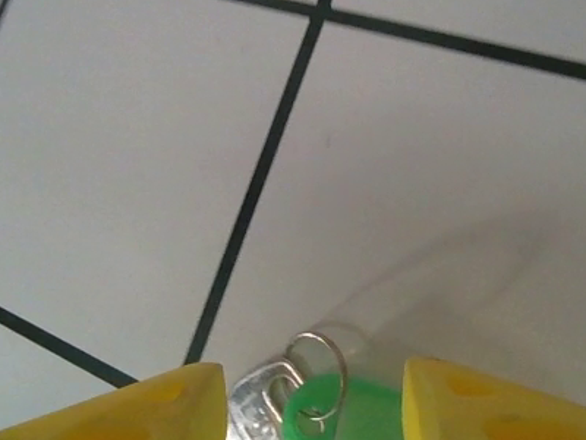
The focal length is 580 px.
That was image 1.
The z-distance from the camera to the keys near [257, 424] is 13.1 centimetres.
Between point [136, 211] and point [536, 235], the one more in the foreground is point [536, 235].
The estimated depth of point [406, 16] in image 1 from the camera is 13.1 centimetres.
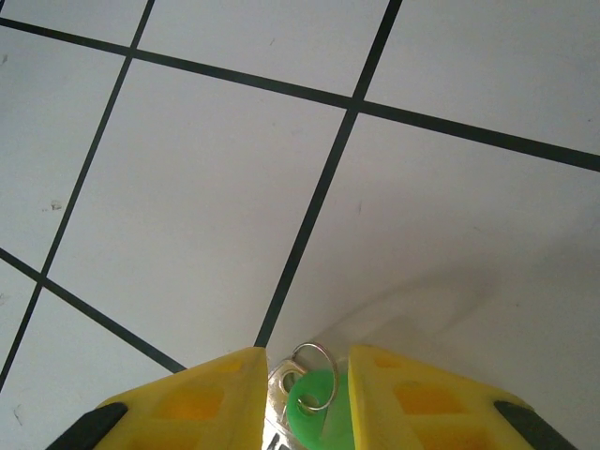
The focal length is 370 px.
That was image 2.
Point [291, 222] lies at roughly 11.6 centimetres from the camera.
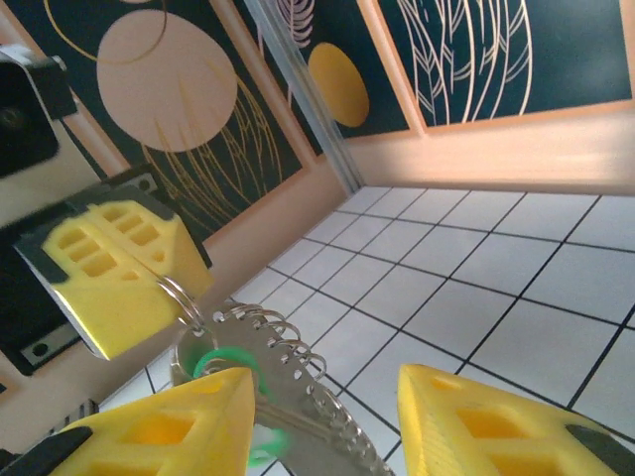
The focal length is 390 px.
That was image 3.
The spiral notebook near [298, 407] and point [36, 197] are 14.5 centimetres apart.
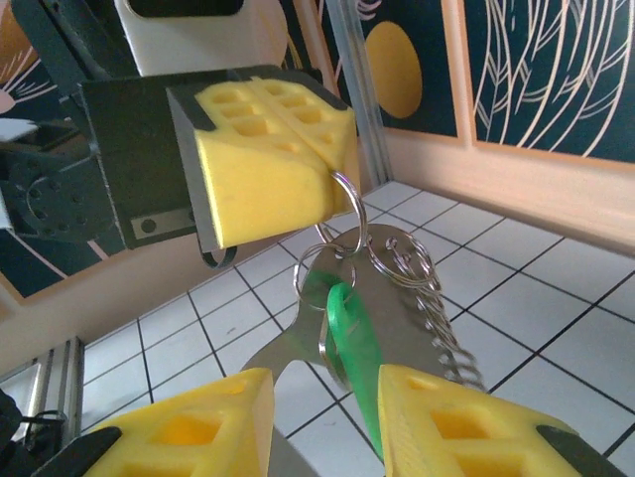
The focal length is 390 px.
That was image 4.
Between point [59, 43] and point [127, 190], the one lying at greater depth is point [59, 43].
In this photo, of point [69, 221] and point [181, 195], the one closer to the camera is point [181, 195].
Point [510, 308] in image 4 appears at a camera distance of 48.3 centimetres.
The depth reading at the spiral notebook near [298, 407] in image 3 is 15.2 centimetres.
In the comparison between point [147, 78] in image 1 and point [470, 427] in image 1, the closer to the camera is point [470, 427] in image 1.
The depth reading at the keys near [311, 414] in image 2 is 10.5 centimetres.
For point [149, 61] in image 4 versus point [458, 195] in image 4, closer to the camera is point [149, 61] in image 4.
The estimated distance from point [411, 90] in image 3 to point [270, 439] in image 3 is 64.7 centimetres.
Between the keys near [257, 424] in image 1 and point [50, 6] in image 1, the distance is 12.9 centimetres.
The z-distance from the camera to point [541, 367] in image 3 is 35.9 centimetres.
